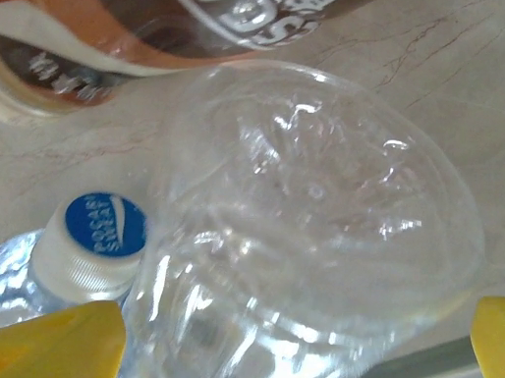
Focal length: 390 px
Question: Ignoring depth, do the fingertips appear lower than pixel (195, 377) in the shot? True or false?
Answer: false

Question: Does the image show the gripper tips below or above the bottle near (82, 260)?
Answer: below

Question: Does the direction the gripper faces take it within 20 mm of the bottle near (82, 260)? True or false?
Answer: false

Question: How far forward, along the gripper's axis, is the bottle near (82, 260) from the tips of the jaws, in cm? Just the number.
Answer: 1.6

